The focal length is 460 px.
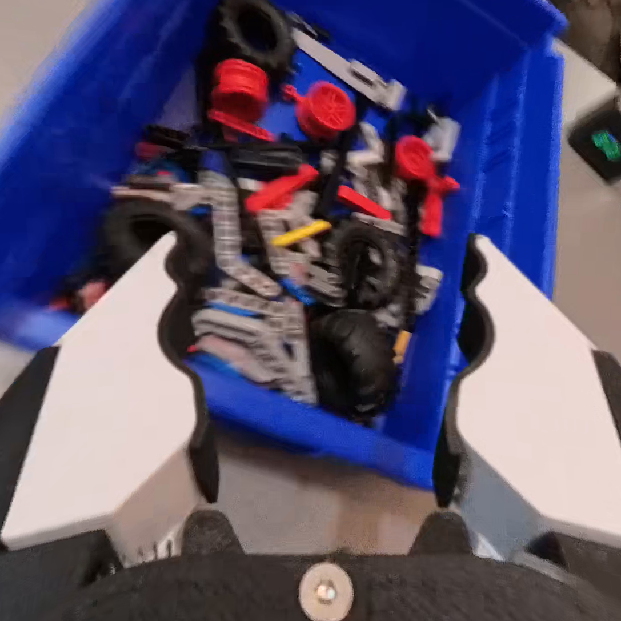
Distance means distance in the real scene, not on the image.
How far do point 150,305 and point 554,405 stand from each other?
0.080 metres

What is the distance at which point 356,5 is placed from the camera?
0.297 metres

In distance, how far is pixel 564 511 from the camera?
0.063 metres

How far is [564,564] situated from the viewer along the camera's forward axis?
0.190 ft

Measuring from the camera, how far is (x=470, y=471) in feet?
0.230

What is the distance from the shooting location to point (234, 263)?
0.230 metres

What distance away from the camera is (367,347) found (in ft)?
0.709

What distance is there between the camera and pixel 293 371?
0.231 meters

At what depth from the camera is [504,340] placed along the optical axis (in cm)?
8.9

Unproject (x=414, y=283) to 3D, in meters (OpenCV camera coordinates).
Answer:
(0.061, -0.018, 0.264)

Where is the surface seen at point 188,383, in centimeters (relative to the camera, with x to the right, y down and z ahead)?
(-2.1, 1.2, 8.2)

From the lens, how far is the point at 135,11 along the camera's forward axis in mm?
168

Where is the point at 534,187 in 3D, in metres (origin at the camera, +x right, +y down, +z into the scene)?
(0.122, -0.068, 0.239)
